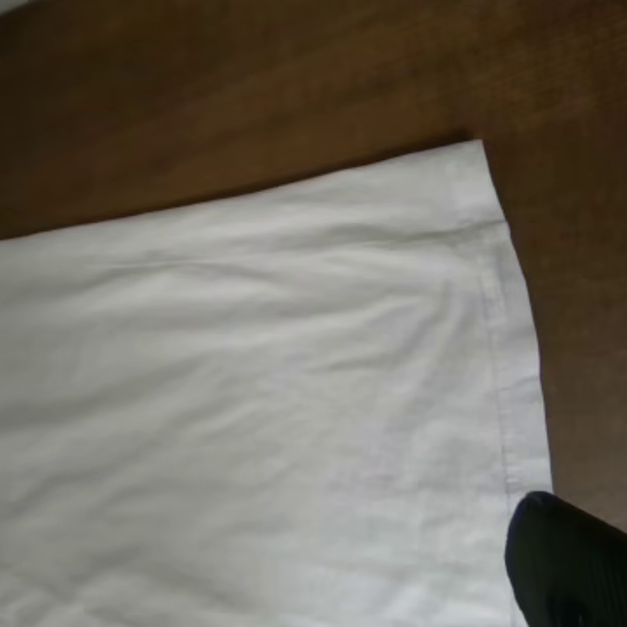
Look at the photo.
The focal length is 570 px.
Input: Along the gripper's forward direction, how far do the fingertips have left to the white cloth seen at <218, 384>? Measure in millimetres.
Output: 189 mm.
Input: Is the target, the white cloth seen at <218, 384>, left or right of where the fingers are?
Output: Left.
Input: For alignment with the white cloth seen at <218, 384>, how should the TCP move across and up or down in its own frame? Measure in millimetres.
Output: Left: 16 mm, down: 91 mm.
